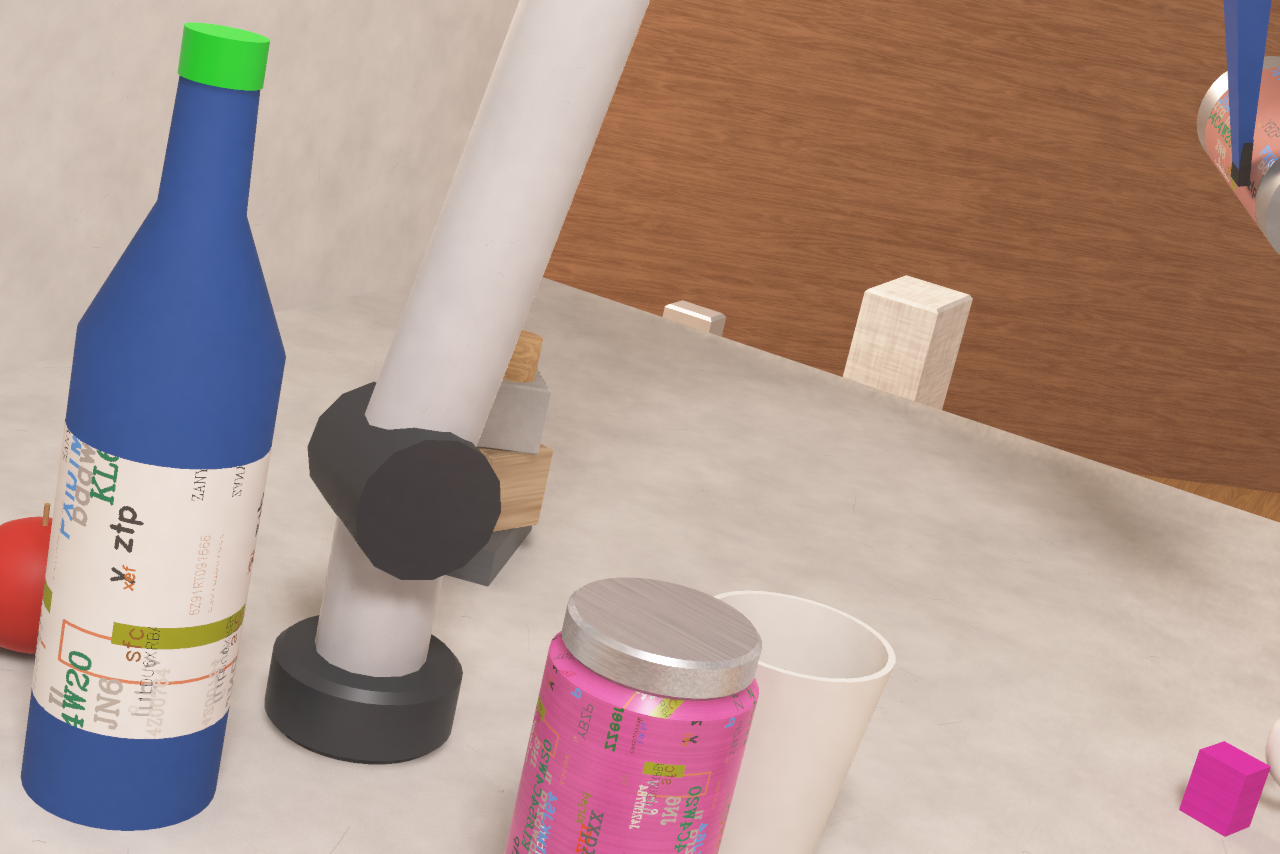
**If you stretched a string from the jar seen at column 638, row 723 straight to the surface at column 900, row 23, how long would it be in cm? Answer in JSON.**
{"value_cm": 348}

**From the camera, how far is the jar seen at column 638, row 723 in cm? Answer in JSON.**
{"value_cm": 62}

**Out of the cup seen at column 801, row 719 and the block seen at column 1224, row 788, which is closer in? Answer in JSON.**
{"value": "cup"}

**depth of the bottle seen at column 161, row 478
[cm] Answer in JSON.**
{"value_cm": 66}

